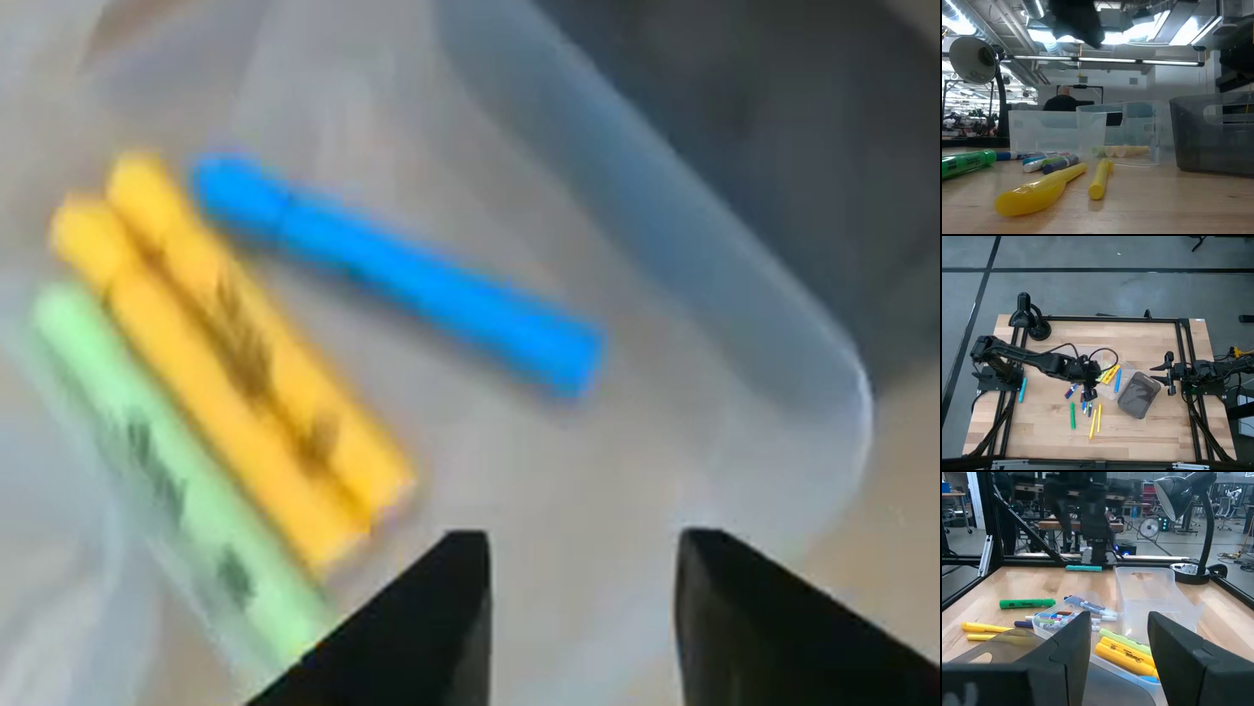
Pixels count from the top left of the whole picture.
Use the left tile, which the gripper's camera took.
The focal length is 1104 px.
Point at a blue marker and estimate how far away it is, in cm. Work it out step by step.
Position in the image: (398, 272)
Edges: (199, 171), (596, 369)
Size in the image = √((596 − 199)² + (369 − 171)²) = 444 px
True size ≈ 12.1 cm
Distance = focal length × true size / size in the image = 1104 × 12.1 / 444 = 30.1 cm
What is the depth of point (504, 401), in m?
0.30
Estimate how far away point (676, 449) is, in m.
0.30
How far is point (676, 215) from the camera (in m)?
0.28
